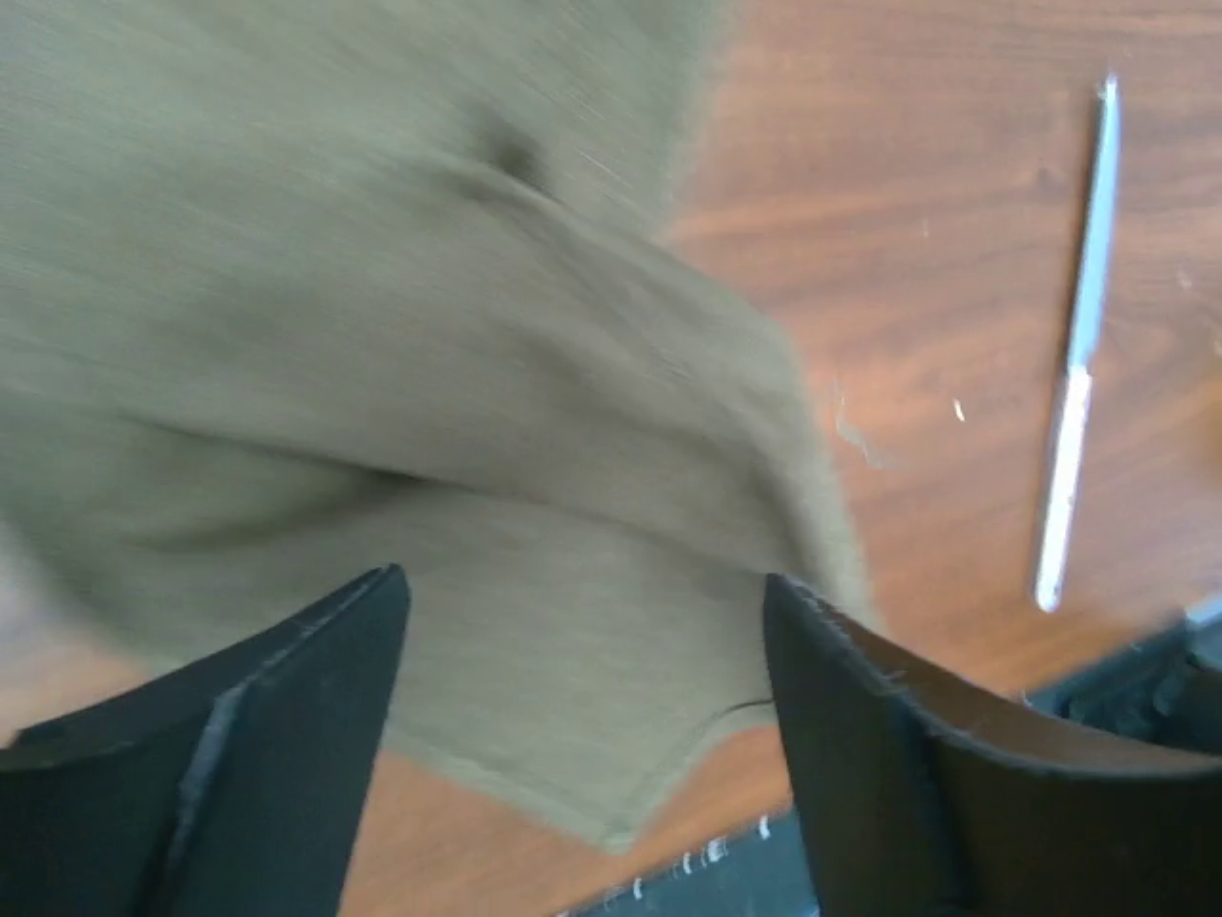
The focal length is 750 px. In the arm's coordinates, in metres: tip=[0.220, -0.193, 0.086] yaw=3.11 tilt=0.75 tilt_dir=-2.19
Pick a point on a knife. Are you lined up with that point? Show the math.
Knife: pixel (1074, 363)
Going straight down, the gripper lands at: (469, 495)
Error right in the picture ≈ 0.275 m
Error up in the picture ≈ 0.028 m
Picture right, in the arm's axes = (cos(yaw), sin(yaw)) = (cos(3.11), sin(3.11)) = (-1.000, 0.032)
Picture up, in the arm's axes = (-sin(yaw), cos(yaw)) = (-0.032, -1.000)
Move = error right * picture right + error up * picture up = 0.275 * (-1.000, 0.032) + 0.028 * (-0.032, -1.000) = (-0.276, -0.019) m
Goal = tip + move = (0.220, -0.193) + (-0.276, -0.019) = (-0.056, -0.212) m
Length of the move = sqrt((-0.276)^2 + (-0.019)^2) = 0.277 m
Lined up (within 0.02 m)? 0.277 >= 0.02, so no
